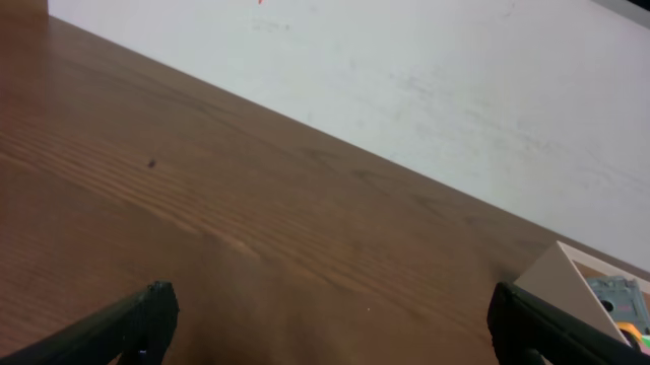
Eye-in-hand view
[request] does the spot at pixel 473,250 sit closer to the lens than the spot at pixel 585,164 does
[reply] yes
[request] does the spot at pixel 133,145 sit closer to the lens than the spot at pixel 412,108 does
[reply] yes
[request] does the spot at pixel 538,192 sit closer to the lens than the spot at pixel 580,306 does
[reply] no
